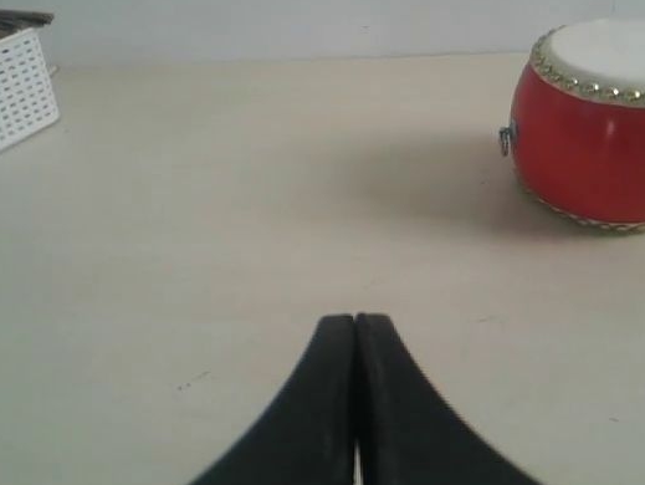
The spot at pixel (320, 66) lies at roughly sixty-five centimetres from the camera.
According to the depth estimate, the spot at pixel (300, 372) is nine centimetres from the camera.
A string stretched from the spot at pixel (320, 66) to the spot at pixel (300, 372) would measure fifty-nine centimetres.
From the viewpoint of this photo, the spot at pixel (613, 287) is thirty-six centimetres away.
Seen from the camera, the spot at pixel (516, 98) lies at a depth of forty-one centimetres.
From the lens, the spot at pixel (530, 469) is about twenty-eight centimetres away.
